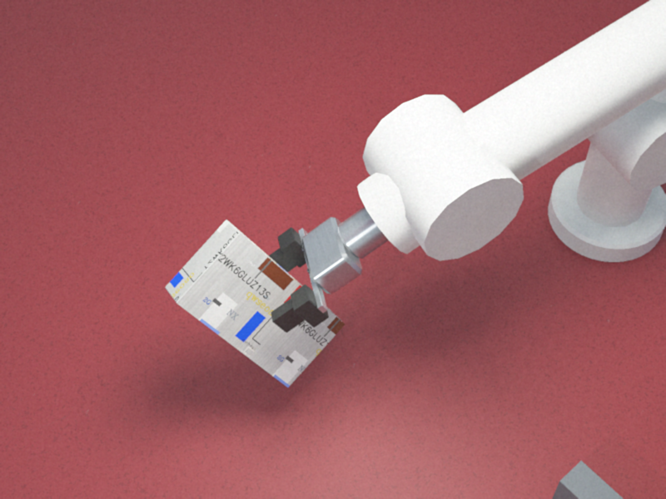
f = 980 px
If I'm looking through this camera, how far away is the box at x=247, y=302?
That's 97.3 cm.

Looking at this photo, is the spot at pixel x=529, y=183 farther from the camera than the spot at pixel x=570, y=378? Write 1 for yes and 0 for no.
1

How far is the spot at pixel x=570, y=378 to the spot at pixel x=427, y=377?
Close to 16.1 cm.

What distance separates the spot at pixel x=618, y=202 from the camera?
114.3 cm from the camera.

